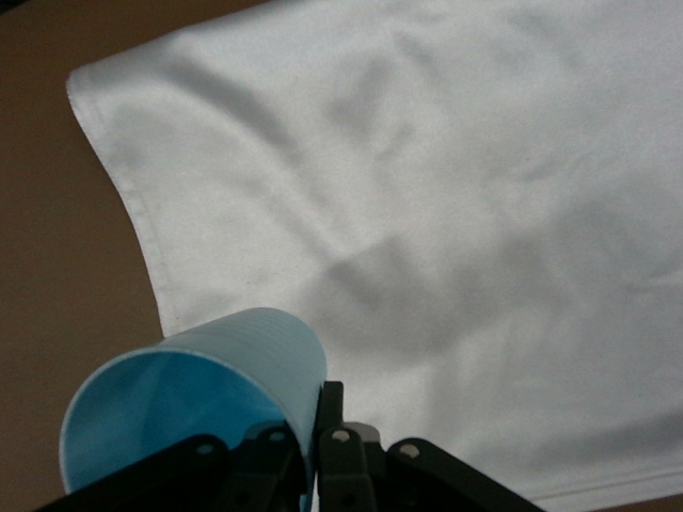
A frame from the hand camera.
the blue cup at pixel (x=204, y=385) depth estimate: 18 cm.
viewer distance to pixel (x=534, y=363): 25 cm.
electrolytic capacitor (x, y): Not found.
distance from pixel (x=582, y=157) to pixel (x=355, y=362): 19 cm.
